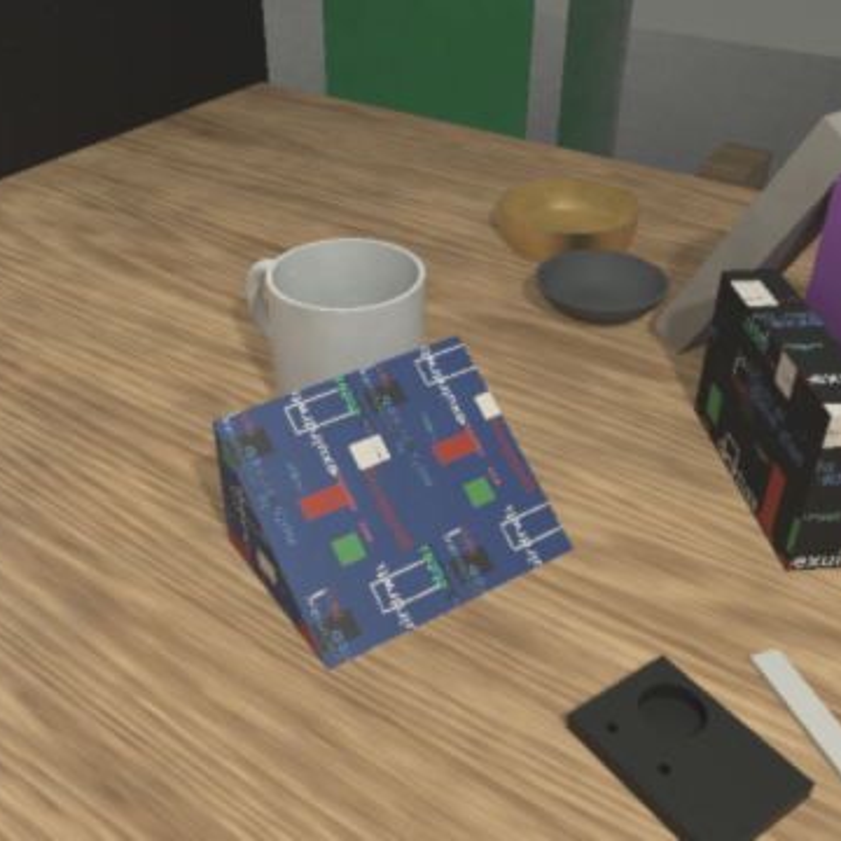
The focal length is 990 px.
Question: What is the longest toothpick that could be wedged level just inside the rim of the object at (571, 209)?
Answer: 0.100 m.

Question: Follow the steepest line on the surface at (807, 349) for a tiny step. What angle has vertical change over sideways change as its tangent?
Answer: 0 deg.

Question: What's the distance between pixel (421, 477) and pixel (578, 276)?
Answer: 0.282 m.

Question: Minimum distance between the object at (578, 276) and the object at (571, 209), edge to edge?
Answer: 0.017 m.

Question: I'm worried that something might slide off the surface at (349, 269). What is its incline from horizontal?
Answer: 90 deg.

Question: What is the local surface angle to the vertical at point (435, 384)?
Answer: 54 deg.

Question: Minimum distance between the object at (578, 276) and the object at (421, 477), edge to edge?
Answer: 0.142 m.

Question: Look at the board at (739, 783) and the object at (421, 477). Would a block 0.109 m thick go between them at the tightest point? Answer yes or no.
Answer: No.

